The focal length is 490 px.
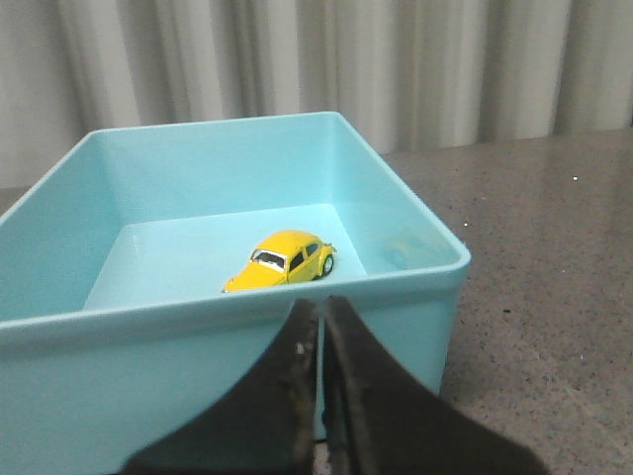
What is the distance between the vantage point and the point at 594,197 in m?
0.543

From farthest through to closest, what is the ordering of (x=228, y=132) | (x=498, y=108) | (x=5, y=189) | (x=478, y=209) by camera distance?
1. (x=498, y=108)
2. (x=5, y=189)
3. (x=478, y=209)
4. (x=228, y=132)

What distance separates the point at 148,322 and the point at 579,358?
0.261m

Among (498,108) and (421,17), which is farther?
(498,108)

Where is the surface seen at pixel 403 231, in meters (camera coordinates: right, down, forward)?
(0.053, 0.008, 0.302)

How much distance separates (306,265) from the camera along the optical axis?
373 millimetres

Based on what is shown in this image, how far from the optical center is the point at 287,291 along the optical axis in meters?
0.203

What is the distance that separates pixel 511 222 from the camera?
0.492 meters

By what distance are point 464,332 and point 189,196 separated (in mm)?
296

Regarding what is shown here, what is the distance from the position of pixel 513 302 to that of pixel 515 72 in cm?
44.5

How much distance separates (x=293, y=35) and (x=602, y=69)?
449 mm

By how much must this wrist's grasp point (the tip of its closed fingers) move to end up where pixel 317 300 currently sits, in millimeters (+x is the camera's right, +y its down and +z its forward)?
(1, 2, 90)

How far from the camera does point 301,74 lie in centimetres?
65.3

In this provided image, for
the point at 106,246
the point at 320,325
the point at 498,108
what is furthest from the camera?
the point at 498,108

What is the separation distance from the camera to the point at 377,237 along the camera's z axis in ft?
1.182

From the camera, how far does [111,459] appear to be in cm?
23.3

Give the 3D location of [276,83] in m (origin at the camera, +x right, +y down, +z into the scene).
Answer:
(-0.055, -0.183, 0.665)

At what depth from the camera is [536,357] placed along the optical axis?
310mm

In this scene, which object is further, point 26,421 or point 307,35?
point 307,35

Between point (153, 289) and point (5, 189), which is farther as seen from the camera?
point (5, 189)

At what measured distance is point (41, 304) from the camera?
296 mm

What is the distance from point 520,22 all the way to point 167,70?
1.577 feet

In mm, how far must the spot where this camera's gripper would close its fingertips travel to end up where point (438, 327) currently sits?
124

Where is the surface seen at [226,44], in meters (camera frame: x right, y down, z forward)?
(-0.116, -0.223, 0.629)

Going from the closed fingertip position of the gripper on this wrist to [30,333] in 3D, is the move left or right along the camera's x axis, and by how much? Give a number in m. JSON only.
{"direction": "left", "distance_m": 0.111}

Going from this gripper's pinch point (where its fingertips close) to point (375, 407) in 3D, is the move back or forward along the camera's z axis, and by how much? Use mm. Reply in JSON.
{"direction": "back", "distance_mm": 50}

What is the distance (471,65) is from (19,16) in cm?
56.8
